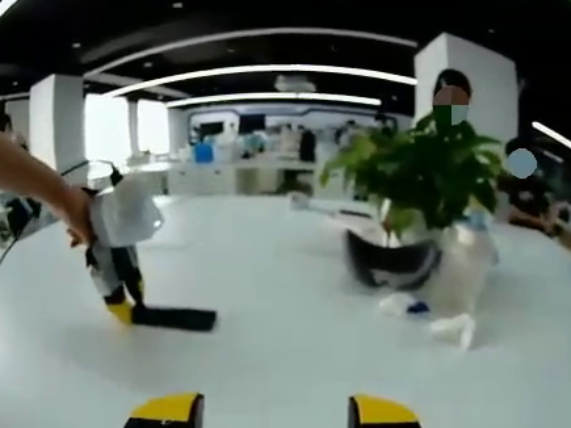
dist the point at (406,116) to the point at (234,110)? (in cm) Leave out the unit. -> 327.6
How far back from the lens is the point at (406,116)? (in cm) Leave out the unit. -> 470.0
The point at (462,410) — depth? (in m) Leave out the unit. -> 0.189
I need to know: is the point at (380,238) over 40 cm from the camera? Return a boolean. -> true
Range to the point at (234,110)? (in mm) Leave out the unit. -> 5200
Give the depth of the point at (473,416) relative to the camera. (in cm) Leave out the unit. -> 17.8
